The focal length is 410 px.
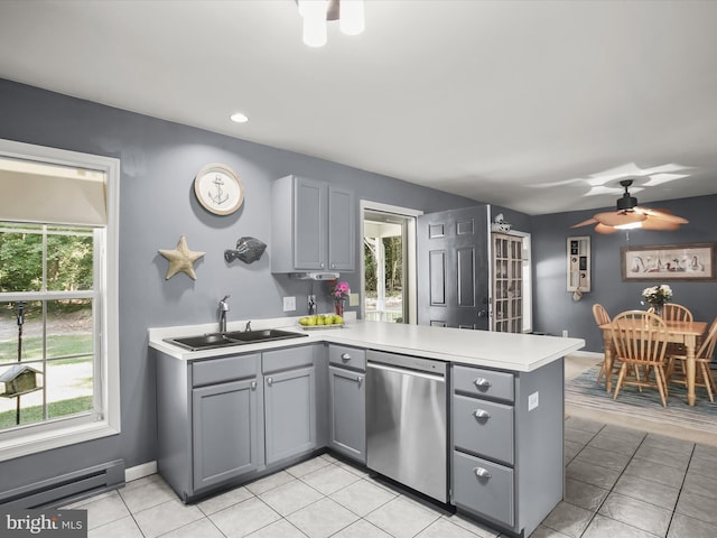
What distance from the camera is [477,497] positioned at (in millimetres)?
2086

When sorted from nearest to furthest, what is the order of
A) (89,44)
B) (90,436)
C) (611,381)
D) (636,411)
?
(89,44) → (90,436) → (636,411) → (611,381)

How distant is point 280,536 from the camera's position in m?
2.06

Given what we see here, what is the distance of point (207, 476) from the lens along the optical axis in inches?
94.2

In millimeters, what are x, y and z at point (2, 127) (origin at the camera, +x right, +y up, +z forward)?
(-1938, 772, 2248)

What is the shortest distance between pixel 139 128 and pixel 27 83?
59 centimetres

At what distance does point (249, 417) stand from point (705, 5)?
301cm

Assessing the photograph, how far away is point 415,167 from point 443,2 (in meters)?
2.51

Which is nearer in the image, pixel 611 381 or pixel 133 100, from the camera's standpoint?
pixel 133 100

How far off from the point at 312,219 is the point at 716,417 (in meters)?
4.05

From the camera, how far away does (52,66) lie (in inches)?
84.4

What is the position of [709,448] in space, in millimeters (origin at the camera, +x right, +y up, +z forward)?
(2620, -1341, 3078)

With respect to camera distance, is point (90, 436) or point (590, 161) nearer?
point (90, 436)

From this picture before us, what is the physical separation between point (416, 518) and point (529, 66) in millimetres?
2470

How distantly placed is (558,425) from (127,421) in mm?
2628

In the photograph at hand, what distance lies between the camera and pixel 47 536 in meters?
2.03

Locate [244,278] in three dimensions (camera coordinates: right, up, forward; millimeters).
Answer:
(-892, -75, 3236)

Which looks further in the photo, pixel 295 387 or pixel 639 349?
pixel 639 349

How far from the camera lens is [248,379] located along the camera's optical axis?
2.56 m

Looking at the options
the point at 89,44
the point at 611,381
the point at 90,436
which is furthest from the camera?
the point at 611,381

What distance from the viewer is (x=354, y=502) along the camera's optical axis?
2.36 meters

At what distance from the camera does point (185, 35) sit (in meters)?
1.88

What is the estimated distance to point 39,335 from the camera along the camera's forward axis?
2.45 m
